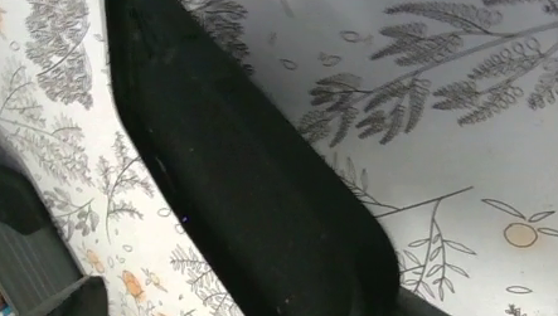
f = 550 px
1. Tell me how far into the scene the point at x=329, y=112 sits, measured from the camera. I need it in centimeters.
17.7 cm
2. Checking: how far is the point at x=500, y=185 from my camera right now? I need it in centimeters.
15.2 cm
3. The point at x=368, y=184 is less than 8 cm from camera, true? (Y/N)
N
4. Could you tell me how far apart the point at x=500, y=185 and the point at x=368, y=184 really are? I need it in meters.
0.041 m
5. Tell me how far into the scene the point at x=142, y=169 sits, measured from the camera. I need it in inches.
10.1 in
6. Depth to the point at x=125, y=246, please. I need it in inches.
11.9 in
